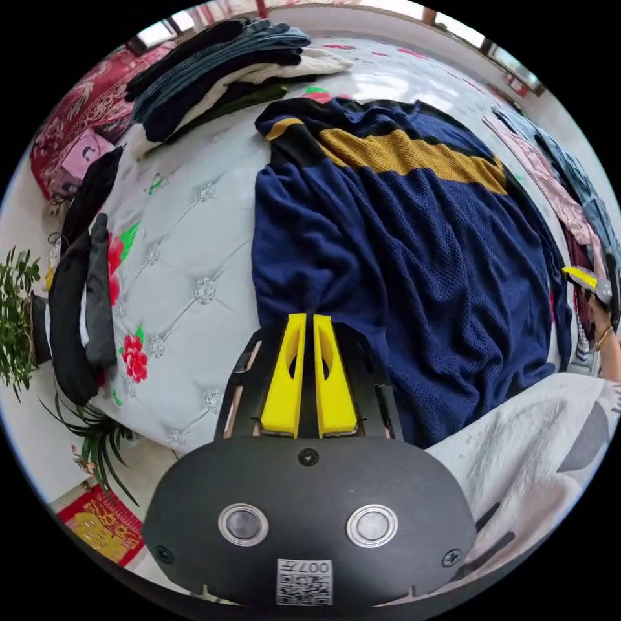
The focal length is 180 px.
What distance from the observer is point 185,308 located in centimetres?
22.4

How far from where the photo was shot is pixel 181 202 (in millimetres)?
223

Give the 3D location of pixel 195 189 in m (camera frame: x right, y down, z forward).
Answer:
(-0.194, -0.210, 0.221)

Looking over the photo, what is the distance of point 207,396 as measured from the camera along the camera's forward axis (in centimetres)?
21.7

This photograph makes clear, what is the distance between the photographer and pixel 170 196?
22.4 cm

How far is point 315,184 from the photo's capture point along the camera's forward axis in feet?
0.66

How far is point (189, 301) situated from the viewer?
223 millimetres

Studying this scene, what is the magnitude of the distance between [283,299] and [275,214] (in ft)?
0.38

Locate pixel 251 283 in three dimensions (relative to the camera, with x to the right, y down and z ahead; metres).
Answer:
(-0.076, -0.041, 0.219)

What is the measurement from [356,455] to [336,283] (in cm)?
17.7

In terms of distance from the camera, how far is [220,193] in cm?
21.9

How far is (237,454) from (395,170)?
0.33 meters

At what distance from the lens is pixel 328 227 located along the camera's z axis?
0.660 ft

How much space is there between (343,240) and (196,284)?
205 mm

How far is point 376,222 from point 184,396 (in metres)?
0.36

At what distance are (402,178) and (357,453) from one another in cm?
30.0

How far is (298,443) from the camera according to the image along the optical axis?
1.94 inches

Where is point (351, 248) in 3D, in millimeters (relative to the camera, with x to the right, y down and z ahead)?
(46, -79, 203)
